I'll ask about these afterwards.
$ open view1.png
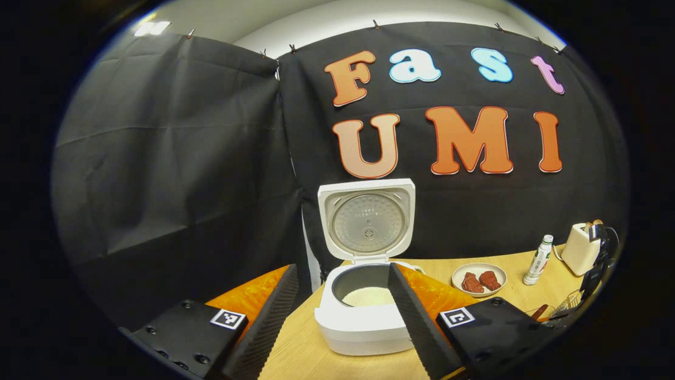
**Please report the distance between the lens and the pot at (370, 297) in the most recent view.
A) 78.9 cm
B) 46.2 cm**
B

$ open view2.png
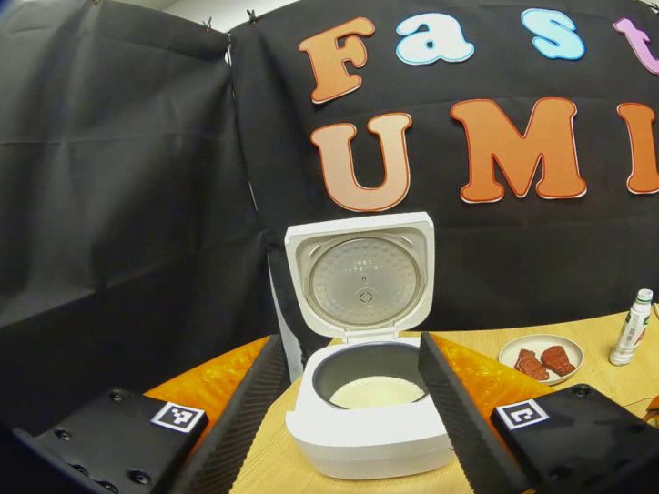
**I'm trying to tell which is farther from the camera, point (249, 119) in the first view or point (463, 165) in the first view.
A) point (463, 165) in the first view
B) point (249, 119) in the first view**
B

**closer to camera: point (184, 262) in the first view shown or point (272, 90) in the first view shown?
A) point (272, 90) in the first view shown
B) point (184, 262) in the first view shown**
B

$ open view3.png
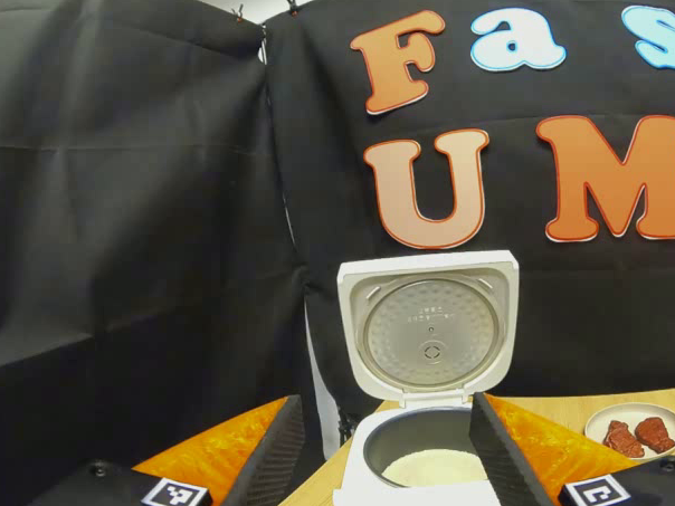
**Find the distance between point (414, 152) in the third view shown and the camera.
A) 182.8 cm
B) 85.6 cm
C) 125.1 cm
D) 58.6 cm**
B

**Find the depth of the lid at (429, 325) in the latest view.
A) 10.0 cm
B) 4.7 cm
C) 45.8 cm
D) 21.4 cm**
C

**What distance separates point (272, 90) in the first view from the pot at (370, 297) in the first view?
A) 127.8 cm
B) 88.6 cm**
A

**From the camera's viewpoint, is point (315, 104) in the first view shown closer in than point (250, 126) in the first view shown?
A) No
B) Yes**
A

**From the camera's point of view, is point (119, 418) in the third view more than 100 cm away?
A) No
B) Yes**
A

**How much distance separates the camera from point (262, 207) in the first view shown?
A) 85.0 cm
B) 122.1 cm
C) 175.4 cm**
A

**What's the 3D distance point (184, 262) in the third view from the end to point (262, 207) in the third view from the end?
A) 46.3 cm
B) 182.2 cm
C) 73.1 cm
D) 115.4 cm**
A

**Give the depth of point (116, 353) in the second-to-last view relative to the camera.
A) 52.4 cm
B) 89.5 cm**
A

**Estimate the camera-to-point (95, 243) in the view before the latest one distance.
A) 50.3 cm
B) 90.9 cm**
A

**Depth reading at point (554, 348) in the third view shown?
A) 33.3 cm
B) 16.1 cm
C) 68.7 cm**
C

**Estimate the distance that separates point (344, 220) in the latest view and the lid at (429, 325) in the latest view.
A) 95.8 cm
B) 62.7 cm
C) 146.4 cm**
B

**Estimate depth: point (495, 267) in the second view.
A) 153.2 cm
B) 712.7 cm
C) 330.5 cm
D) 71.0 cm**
D

